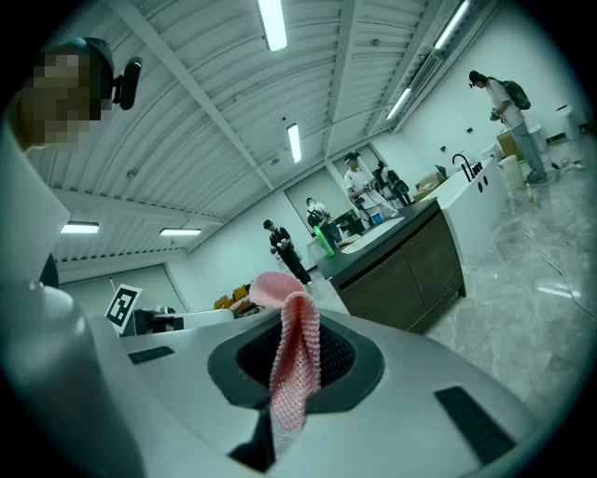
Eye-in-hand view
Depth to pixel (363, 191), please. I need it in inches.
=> 77.3
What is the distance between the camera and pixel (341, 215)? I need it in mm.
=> 4112
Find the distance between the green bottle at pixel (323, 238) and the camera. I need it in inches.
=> 36.7
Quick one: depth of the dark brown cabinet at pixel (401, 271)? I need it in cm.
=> 60.9
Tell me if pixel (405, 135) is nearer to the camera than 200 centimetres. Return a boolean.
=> False
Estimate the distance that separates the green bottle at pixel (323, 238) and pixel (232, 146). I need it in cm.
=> 222.4
